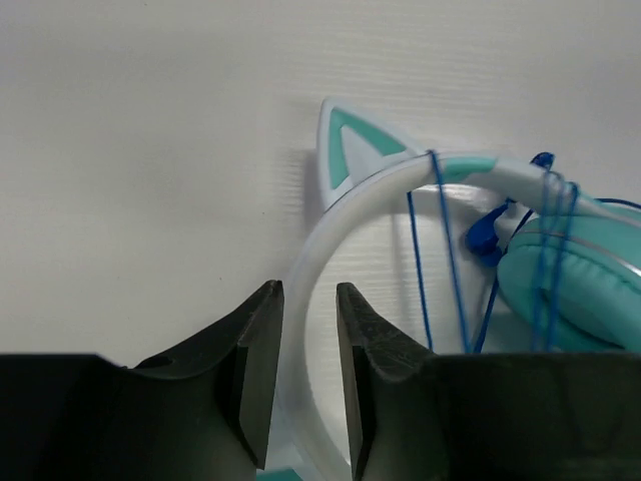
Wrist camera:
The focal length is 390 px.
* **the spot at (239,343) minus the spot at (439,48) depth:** -137 mm.
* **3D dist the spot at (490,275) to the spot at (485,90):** 106 mm.
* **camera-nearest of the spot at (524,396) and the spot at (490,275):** The spot at (524,396).
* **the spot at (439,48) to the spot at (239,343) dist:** 211 mm.
